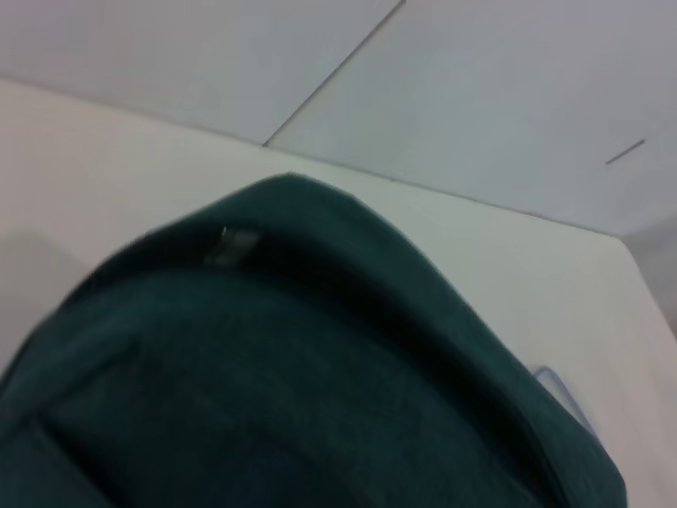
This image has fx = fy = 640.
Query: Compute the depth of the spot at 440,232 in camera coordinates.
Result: Approximately 24.0 in
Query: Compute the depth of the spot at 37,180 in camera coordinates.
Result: Approximately 13.8 in
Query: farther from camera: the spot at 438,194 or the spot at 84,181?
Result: The spot at 438,194
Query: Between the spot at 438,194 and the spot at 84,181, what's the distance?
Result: Approximately 14.3 in
